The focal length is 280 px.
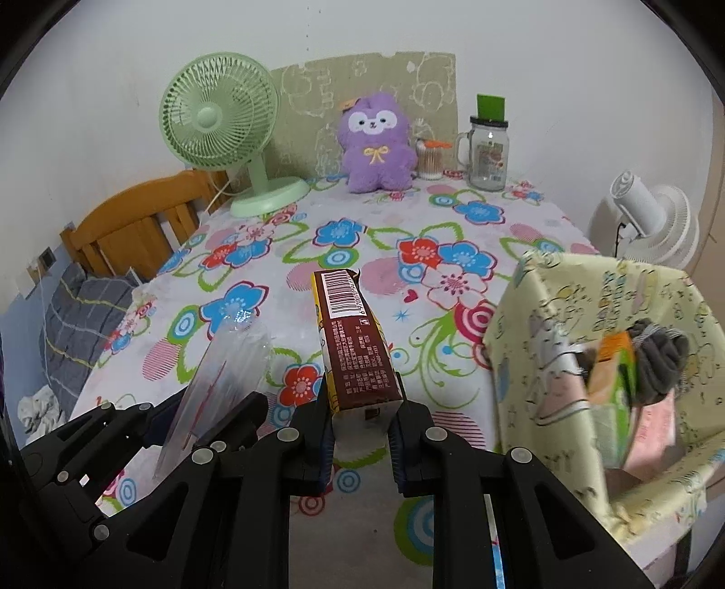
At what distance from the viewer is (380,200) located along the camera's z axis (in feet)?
1.465

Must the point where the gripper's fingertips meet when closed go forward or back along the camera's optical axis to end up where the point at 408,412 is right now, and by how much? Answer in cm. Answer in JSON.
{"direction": "back", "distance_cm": 3.9}

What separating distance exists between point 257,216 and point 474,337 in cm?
42.6

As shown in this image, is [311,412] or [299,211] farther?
[299,211]

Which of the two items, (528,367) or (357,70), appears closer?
(528,367)

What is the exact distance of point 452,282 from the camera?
0.274m

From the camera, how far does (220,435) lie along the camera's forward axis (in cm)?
9.0

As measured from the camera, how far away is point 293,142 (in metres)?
0.536

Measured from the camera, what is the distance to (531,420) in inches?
4.25

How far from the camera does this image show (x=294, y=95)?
457mm

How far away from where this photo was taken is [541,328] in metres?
0.111

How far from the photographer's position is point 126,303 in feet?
2.157

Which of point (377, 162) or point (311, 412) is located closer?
point (311, 412)

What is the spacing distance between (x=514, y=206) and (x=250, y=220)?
46.6 cm

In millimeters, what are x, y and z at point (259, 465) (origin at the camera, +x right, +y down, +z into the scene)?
(-27, 41, 62)

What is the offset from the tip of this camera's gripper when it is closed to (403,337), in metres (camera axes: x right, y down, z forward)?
(0.035, -0.014, 0.105)

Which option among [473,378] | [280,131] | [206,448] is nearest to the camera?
[206,448]

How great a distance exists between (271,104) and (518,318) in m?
0.432

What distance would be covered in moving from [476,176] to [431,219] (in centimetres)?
17.0

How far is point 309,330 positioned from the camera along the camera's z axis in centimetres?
25.3

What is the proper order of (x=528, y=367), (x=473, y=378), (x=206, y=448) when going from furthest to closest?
(x=473, y=378), (x=528, y=367), (x=206, y=448)

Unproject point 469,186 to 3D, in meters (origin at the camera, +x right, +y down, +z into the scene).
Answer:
(0.207, -0.236, 0.466)

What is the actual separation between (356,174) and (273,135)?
254mm

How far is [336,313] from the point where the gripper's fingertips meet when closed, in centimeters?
4.3

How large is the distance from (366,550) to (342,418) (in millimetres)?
114

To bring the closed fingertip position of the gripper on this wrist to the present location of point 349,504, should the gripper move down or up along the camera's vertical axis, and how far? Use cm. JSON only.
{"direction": "down", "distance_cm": 8.4}

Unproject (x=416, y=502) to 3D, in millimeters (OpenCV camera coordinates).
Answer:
(34, 117, 139)
